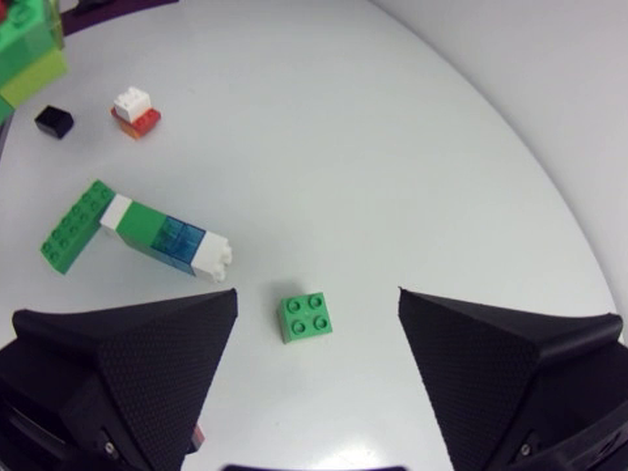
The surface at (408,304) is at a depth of 100 mm.
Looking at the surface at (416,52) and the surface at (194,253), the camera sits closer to the surface at (194,253).
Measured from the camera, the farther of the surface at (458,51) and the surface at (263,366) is the surface at (458,51).
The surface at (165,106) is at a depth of 316 mm.
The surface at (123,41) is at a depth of 373 mm.
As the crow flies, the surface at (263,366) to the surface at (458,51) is 712 mm.
